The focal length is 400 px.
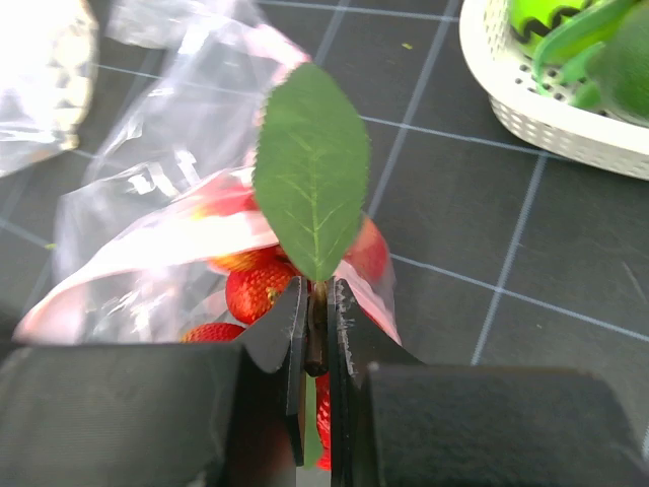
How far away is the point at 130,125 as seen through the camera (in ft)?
1.406

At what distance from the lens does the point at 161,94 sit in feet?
1.384

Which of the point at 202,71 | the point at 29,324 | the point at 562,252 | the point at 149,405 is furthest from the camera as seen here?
the point at 202,71

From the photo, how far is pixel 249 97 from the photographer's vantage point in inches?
15.14

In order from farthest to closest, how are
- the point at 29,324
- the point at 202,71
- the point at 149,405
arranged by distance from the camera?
the point at 202,71 > the point at 29,324 > the point at 149,405

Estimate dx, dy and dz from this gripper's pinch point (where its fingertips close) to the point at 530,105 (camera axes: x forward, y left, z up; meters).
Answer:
(0.069, -0.116, 0.094)

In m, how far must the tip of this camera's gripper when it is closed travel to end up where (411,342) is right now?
0.162

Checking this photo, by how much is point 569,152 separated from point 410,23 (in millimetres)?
186

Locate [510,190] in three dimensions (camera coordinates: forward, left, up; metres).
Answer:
(0.294, -0.137, 0.039)

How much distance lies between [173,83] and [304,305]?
1.285 feet

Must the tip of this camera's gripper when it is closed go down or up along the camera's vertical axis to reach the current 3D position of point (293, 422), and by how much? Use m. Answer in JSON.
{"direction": "down", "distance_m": 0.019}

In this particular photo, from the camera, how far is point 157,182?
1.300 ft

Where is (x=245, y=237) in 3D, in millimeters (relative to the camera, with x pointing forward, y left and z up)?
(139, 28, 2)

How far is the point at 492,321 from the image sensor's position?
0.903ft

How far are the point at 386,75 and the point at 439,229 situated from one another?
0.150 meters

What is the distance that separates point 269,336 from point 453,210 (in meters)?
0.245

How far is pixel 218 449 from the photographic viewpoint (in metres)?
0.037

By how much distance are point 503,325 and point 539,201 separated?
0.093 metres

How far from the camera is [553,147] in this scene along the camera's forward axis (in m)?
0.273

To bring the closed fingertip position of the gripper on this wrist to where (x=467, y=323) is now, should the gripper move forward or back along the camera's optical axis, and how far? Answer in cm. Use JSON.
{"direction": "forward", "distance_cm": 13.0}

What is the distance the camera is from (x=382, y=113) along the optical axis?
1.121 feet

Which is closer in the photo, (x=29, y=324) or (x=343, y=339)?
(x=343, y=339)

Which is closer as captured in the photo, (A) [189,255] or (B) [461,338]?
(A) [189,255]

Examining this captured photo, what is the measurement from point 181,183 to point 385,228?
20.8cm

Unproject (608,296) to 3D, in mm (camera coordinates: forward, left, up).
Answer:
(257, -185, -35)

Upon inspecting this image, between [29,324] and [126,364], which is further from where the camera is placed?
[29,324]

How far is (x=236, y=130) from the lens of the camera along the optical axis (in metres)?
0.379
